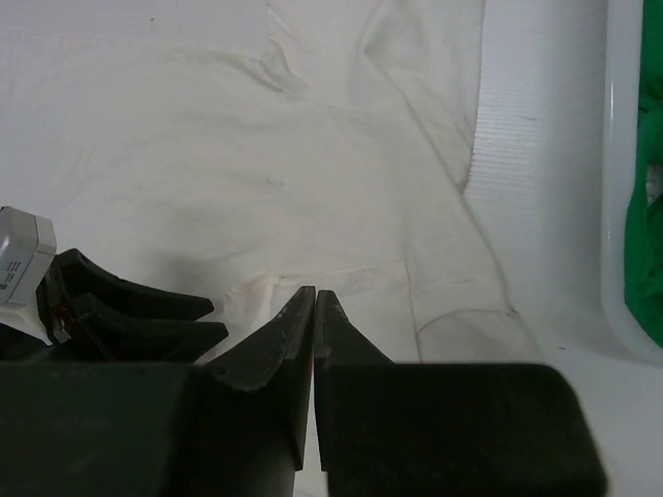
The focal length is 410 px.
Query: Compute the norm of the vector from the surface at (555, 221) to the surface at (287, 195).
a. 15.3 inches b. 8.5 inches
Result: b.
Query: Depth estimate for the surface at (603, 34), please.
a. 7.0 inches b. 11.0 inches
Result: b.
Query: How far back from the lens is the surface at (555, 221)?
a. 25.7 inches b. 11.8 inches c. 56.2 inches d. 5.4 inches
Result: b.
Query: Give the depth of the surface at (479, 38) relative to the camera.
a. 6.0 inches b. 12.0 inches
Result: b.
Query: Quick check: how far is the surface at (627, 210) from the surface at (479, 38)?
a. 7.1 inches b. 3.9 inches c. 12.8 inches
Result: a.
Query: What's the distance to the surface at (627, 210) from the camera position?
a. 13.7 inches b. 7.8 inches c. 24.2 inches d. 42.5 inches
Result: b.
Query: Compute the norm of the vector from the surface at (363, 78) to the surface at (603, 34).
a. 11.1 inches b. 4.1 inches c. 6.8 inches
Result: c.
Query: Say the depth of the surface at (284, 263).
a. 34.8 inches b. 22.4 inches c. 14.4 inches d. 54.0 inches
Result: c.
